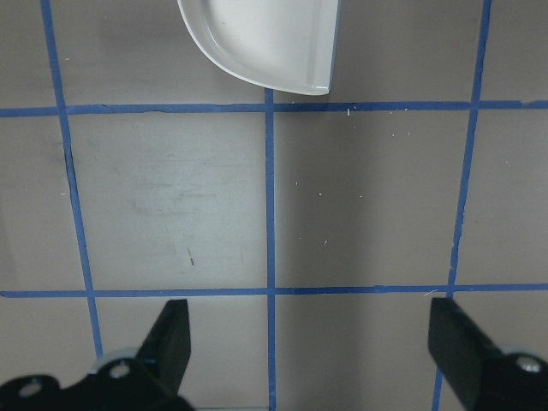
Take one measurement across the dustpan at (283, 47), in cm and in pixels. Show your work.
Actual size ≈ 14.8 cm
Opposite edges: (199, 47), (334, 47)
Apparent size = 334 - 199 = 135 px
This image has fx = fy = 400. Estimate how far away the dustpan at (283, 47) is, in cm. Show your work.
Depth = focal length · actual size / apparent size = 400 · 14.8 / 135 = 43.9 cm
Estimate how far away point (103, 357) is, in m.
0.56
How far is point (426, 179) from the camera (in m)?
0.49
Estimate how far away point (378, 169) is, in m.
0.49
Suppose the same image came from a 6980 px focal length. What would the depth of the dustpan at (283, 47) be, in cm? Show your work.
Depth = focal length · actual size / apparent size = 6980 · 14.8 / 135 = 765.2 cm
